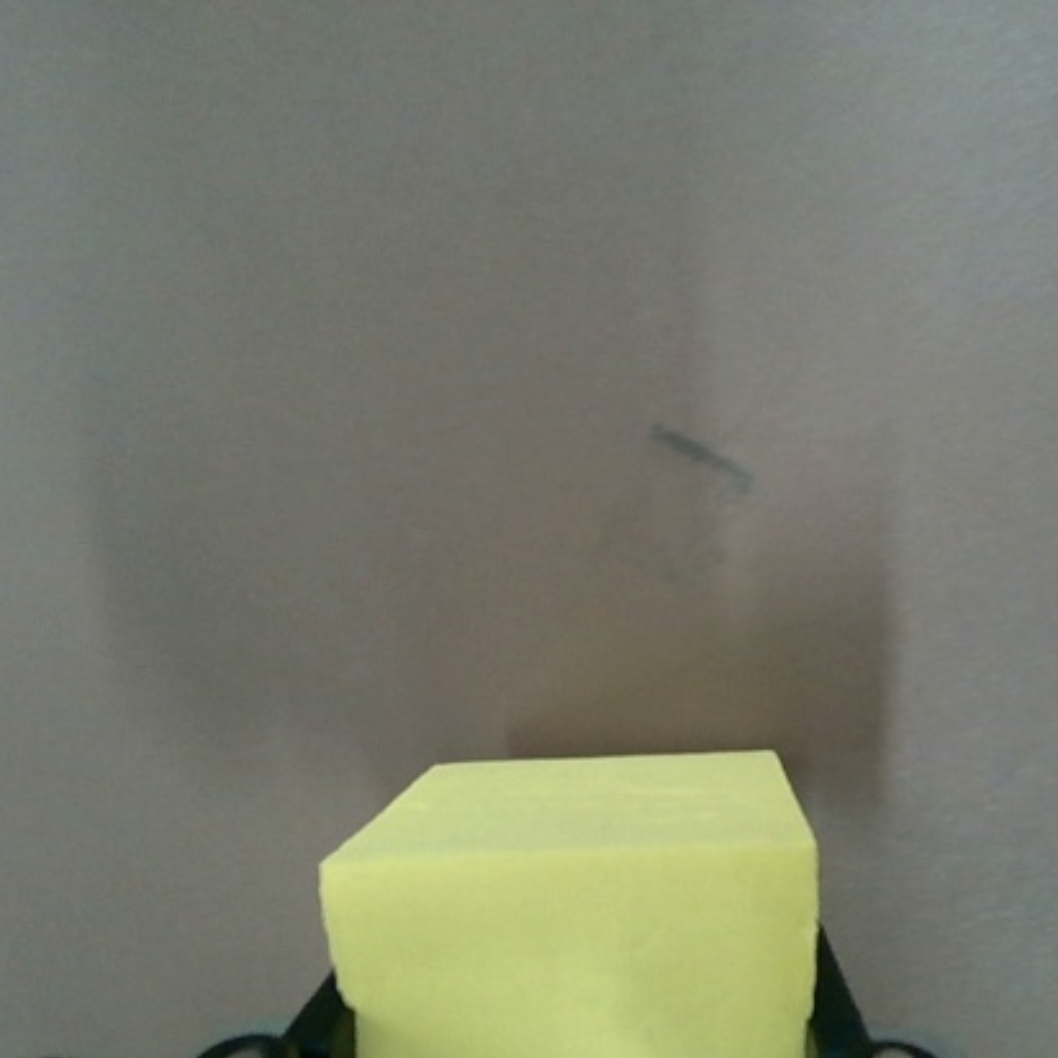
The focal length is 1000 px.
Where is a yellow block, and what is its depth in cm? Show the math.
Position in the image: (573, 943)
Edge pixels: (342, 992), (810, 992)
Apparent size = 810 - 342 = 468 px
Physical size ≈ 6.0 cm
Depth = focal length × physical size / apparent size = 1000 × 6.0 / 468 = 12.8 cm
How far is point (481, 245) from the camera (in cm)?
17.5
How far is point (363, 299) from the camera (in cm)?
17.9
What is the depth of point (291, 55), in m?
0.174
